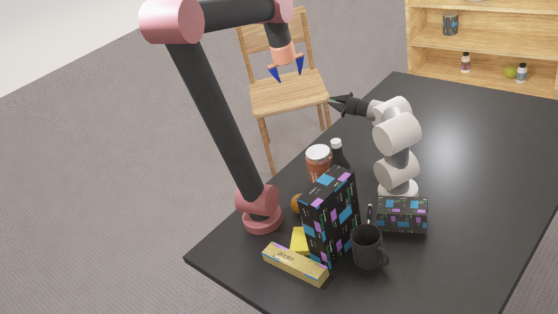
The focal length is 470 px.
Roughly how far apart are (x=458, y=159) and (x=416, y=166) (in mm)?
257

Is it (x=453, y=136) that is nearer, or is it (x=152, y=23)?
(x=152, y=23)

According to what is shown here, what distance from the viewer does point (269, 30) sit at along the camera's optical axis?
1426mm

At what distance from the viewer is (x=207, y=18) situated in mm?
1061

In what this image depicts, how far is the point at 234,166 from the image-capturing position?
1.27m

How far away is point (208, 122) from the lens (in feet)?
3.83

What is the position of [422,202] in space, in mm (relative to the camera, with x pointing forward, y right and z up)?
(1313, 400, -128)

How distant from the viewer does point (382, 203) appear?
4.405 ft

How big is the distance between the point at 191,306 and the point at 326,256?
119.1 centimetres

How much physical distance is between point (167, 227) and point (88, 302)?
0.57 m

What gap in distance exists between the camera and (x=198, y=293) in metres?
2.27

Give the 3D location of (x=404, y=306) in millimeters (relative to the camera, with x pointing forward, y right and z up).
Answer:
(1146, 305, -364)

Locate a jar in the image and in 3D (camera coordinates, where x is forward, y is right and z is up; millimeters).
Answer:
(317, 161), at (1492, 123, -13)

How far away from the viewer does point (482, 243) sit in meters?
1.25

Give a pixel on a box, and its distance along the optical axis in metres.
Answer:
(329,214), 1.199 metres

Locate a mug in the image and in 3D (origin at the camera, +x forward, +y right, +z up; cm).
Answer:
(368, 253), at (121.8, 23.3, -24.9)

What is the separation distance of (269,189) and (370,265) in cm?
36.0

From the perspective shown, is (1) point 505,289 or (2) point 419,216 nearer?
(1) point 505,289

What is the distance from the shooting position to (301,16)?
2.72 meters

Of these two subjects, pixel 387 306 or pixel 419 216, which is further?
pixel 419 216
